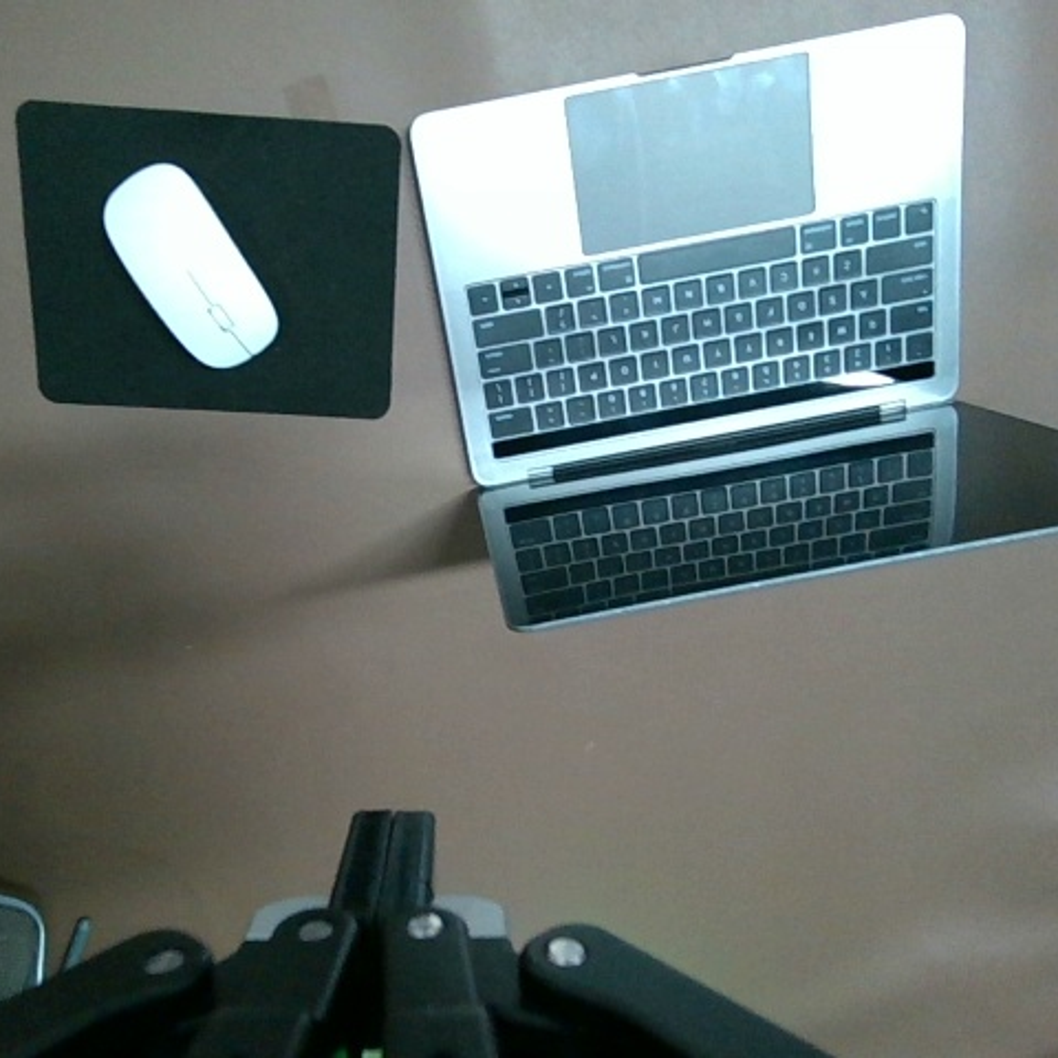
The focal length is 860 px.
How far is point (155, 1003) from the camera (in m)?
0.102
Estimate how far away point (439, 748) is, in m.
0.582
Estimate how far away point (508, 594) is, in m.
0.377
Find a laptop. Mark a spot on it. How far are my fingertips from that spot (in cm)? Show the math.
Where the fingertips would meet: pixel (394, 861), depth ~ 16.4 cm
Laptop: pixel (697, 263), depth ~ 48.4 cm
Ahead = object depth - fingertip depth = 48.4 - 16.4 = 32.0 cm
Right of the fingertips ~ 15.2 cm
Down from the fingertips ~ -21.9 cm
Straight-line distance = sqrt(ahead**2 + right**2 + down**2) = sqrt(32.0**2 + 15.2**2 + (-21.9)**2) = 41.6 cm
